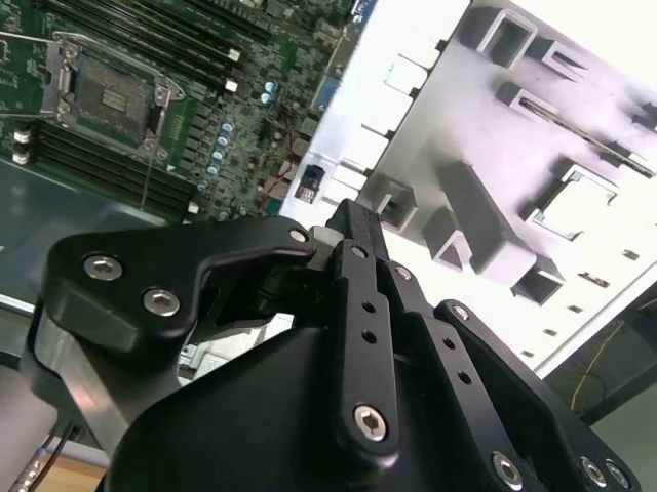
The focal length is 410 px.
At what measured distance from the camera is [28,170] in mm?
355

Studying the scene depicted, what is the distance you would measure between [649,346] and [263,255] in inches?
77.68

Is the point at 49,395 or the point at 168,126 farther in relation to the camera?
the point at 168,126

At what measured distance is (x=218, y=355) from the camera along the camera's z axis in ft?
0.873

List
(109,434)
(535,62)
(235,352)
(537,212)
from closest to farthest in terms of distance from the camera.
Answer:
(109,434)
(235,352)
(535,62)
(537,212)

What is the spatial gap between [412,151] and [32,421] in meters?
0.448

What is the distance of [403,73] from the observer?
326 millimetres

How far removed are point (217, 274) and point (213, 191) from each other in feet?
0.964

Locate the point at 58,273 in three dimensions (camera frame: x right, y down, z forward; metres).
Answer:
(-0.045, 0.005, 0.067)

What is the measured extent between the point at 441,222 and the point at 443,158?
0.192 ft

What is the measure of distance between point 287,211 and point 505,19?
0.208m

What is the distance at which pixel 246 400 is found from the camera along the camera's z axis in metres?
0.065

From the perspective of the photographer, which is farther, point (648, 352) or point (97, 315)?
point (648, 352)

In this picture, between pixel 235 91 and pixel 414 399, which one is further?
pixel 235 91

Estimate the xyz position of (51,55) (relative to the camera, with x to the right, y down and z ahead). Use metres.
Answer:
(-0.205, -0.141, 0.300)

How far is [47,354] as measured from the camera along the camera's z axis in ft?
0.244

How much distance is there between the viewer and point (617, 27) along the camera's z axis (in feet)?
0.984

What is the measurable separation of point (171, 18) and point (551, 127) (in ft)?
1.027

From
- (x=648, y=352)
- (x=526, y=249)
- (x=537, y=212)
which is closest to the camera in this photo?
(x=526, y=249)

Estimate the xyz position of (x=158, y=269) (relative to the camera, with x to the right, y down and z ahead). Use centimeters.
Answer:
(-3.2, 0.5, 7.8)

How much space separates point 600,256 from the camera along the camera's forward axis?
1.345ft

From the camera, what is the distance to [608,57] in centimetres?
31.0

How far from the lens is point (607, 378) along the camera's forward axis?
1671 mm
